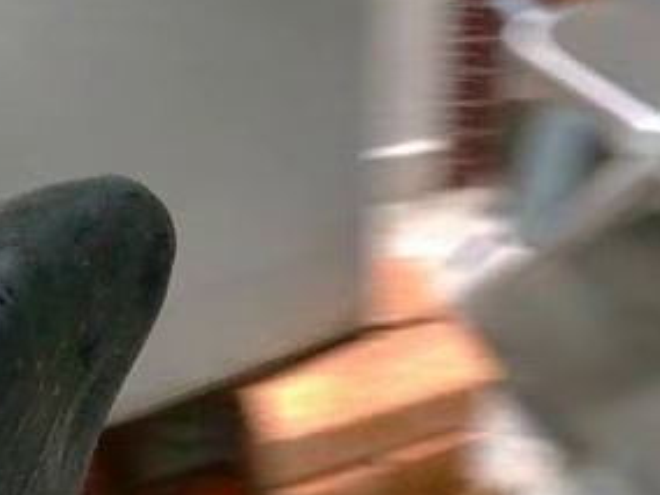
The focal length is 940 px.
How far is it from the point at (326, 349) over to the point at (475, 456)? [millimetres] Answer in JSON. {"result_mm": 178}
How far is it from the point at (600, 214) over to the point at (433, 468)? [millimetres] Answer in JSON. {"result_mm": 285}
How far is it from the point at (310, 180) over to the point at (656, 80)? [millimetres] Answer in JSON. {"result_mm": 339}
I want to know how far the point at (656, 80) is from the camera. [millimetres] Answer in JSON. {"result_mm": 833}
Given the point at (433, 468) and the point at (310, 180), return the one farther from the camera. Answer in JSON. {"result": "point at (433, 468)"}
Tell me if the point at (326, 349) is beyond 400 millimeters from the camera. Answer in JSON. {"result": true}
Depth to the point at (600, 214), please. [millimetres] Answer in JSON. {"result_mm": 863}
